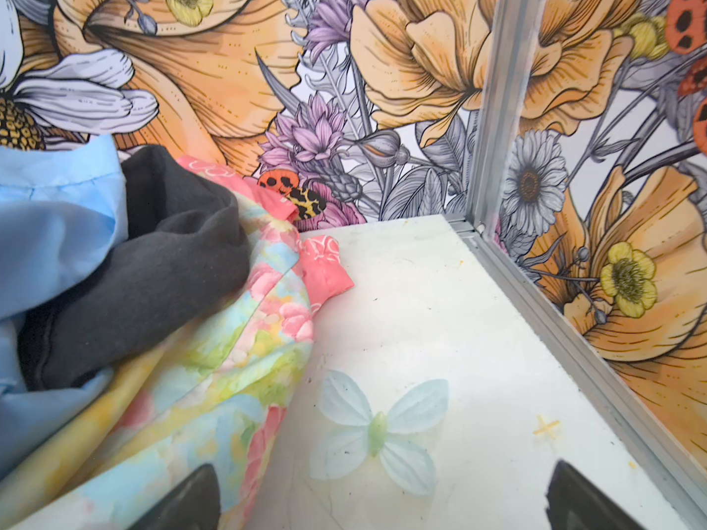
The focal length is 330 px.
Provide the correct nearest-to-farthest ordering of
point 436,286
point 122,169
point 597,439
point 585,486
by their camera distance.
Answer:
point 585,486 < point 597,439 < point 122,169 < point 436,286

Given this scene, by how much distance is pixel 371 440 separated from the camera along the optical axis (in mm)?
228

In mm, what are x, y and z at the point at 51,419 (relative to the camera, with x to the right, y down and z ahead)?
(-110, 53, 129)

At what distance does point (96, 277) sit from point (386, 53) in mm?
361

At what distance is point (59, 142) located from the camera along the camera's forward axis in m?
0.396

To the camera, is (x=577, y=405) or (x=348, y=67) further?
(x=348, y=67)

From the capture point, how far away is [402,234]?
44.4cm

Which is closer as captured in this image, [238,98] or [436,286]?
[436,286]

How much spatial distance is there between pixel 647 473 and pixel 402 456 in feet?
0.532

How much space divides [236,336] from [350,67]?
0.322 meters

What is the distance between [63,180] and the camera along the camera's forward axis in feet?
0.774

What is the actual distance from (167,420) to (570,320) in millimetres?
395

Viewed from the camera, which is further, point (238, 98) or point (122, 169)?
point (238, 98)

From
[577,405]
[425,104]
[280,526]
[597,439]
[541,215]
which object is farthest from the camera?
[425,104]

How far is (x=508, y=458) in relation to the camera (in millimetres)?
209

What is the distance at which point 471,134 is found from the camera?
1.516ft

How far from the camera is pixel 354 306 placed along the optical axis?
33.8cm

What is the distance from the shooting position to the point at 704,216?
0.221 m

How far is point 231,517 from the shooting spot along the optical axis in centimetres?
13.4

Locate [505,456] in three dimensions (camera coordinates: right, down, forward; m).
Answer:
(0.105, 0.123, 0.211)

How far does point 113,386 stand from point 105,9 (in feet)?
1.153

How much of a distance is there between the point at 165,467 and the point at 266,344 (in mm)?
99

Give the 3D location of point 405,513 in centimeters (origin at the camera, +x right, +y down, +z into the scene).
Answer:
(3.2, 14.2, 19.1)
